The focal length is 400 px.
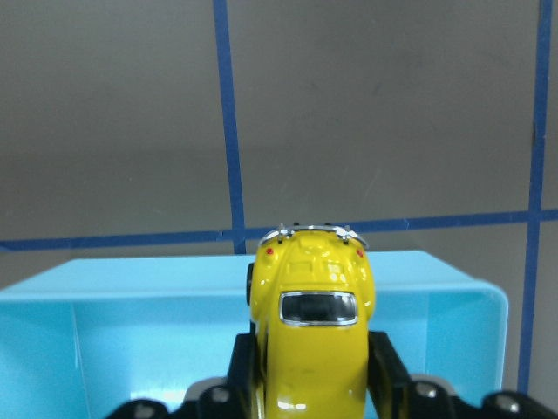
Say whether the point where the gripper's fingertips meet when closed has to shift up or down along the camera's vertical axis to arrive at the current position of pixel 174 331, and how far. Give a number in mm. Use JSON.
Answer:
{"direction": "down", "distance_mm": 47}

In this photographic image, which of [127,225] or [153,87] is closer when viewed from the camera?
[153,87]

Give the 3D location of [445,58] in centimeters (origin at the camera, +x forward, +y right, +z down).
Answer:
(30.3, 12.2, -11.2)

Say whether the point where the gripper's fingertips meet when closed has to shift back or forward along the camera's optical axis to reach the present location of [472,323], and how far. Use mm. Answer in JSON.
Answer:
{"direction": "forward", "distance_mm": 118}

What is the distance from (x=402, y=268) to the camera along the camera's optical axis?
280mm

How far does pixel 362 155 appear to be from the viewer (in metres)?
0.32

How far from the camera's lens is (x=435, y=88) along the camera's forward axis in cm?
30.7

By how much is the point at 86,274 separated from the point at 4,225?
10.8 cm

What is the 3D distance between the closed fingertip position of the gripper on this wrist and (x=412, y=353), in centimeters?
22.3

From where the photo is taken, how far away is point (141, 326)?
1.136 ft

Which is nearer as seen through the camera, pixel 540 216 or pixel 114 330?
pixel 540 216

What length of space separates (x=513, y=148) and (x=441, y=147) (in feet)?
0.18

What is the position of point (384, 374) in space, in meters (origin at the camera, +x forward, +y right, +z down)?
(0.130, 0.032, 0.054)

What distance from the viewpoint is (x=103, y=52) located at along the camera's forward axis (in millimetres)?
307

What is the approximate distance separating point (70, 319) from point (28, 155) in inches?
5.50

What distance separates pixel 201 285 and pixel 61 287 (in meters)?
0.09

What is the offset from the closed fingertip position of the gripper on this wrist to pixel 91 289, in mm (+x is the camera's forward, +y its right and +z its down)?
(91, -130, -9)

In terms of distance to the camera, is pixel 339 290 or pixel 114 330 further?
pixel 114 330

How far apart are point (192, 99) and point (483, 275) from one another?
0.28 meters

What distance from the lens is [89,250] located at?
1.103 feet

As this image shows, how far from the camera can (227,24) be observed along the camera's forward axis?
30.2cm

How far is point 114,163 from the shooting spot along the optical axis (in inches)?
12.69

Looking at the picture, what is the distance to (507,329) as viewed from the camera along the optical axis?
0.35m

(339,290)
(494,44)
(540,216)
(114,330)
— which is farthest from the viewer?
(114,330)

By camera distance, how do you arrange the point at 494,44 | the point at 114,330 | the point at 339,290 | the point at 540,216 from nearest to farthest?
the point at 339,290, the point at 494,44, the point at 540,216, the point at 114,330

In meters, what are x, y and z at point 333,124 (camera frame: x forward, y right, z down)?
(0.314, 0.038, -0.064)

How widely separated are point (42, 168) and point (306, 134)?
8.43 inches
